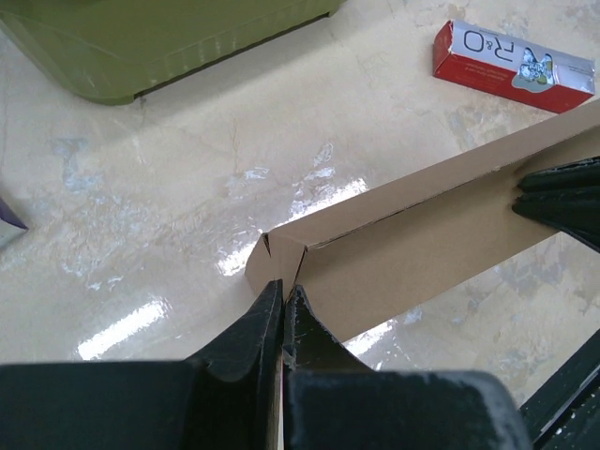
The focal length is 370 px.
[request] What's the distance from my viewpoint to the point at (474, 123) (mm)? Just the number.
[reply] 429
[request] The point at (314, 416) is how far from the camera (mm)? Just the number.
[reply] 30
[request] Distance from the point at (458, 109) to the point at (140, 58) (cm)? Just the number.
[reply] 34.3
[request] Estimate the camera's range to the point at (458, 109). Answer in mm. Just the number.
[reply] 428
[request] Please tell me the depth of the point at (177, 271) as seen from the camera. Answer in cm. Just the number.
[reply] 33.0
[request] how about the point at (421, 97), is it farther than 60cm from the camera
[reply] No
